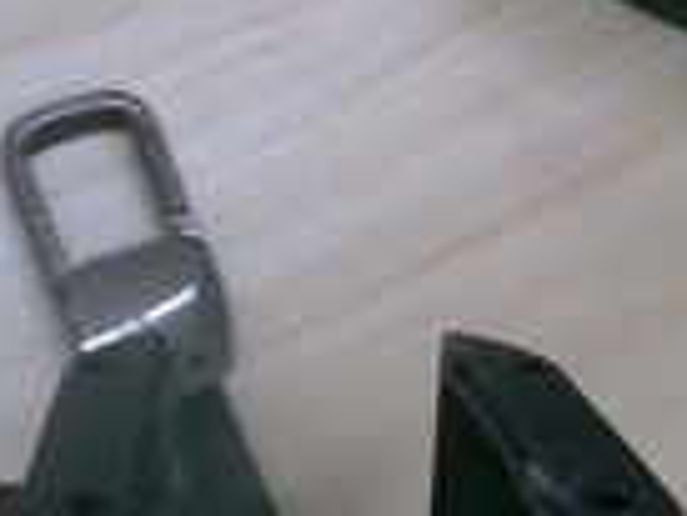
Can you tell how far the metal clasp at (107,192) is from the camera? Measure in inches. 5.7 inches
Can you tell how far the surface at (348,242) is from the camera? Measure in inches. 6.1 inches
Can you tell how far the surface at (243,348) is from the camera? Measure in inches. 5.8 inches
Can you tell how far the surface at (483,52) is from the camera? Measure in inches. 6.6 inches
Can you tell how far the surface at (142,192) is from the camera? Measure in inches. 5.8 inches
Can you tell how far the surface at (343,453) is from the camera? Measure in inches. 5.9 inches
